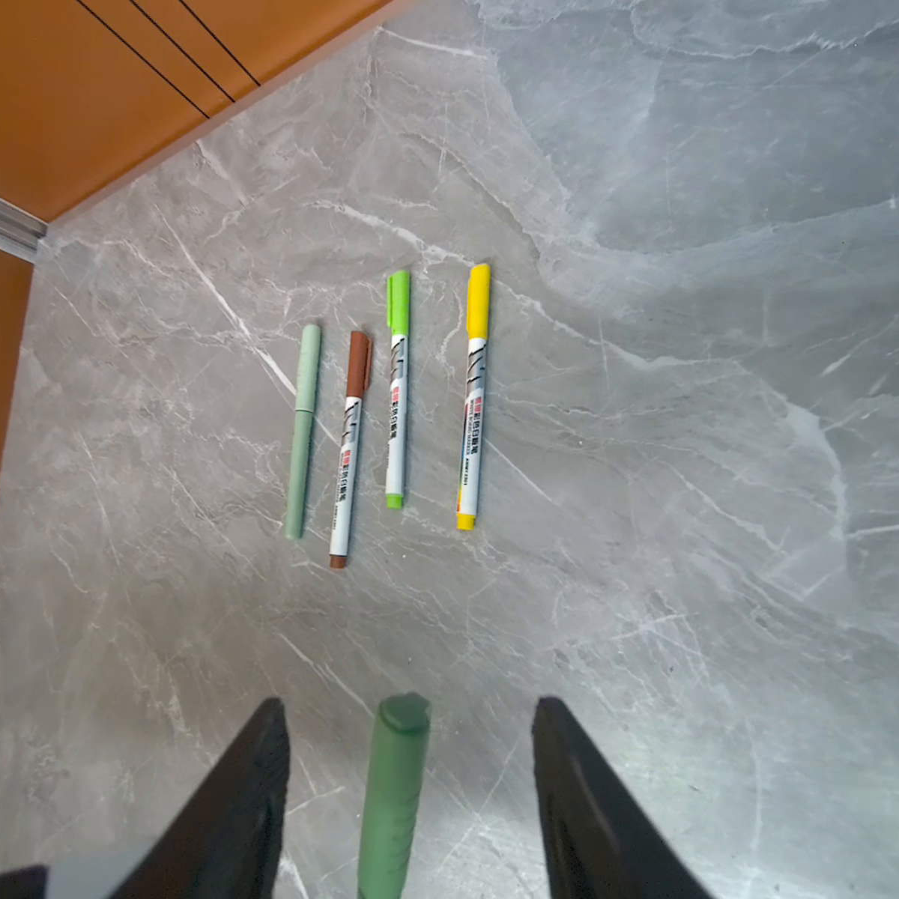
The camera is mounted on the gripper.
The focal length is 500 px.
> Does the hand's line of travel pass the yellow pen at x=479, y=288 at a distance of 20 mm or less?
No.
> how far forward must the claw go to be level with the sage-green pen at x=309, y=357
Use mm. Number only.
274
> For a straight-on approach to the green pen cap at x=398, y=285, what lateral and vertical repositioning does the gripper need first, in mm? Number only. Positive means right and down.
(-10, -26)
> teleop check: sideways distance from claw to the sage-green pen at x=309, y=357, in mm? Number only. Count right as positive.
-73
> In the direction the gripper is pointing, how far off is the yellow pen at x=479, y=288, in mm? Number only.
235
